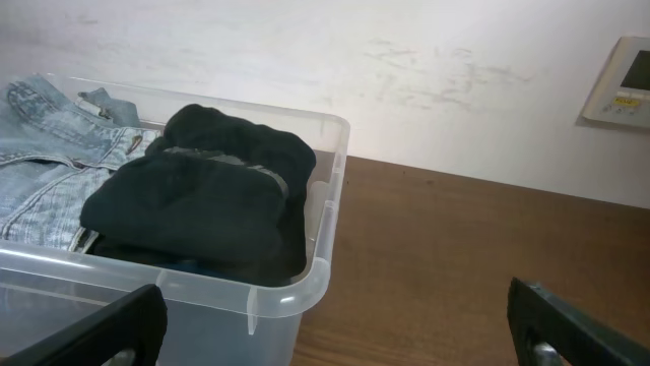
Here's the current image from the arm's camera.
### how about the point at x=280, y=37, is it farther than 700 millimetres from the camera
Nope.

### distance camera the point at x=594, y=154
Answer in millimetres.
~571 millimetres.

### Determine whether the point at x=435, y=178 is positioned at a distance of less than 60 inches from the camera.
Yep.

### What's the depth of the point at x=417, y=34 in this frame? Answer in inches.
~20.8 inches.

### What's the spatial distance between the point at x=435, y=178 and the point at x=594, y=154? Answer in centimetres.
~27.8 centimetres.

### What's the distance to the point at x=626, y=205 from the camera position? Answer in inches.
~23.6 inches.

